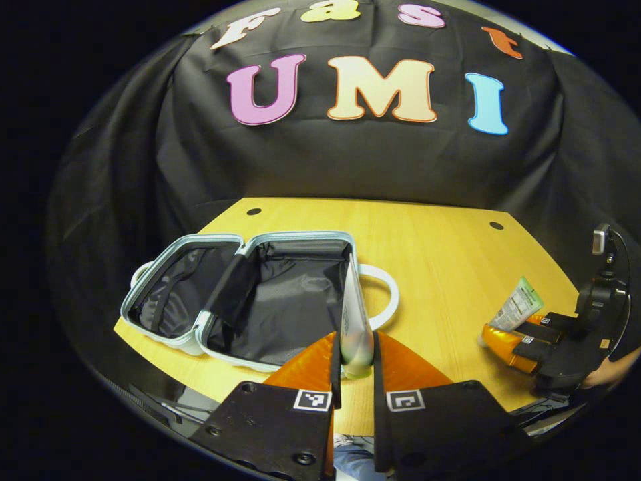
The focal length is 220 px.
Along the camera's viewing axis, the table at (440, 267) is 418 mm out.
Along the camera's viewing axis, the pale tube at (354, 314) is 115 mm out.
Along the camera's viewing axis, the suitcase at (247, 301) is 364 mm out.
Along the camera's viewing axis, pixel (225, 175) is 759 mm out.
Along the camera's viewing axis, pixel (525, 170) is 459 mm out.
Along the camera's viewing axis, pixel (420, 364) is 82 mm out.
The camera is separated from pixel (225, 385) by 234 mm.
The estimated distance from the table at (440, 267) to the pale tube at (354, 314) is 390 mm.
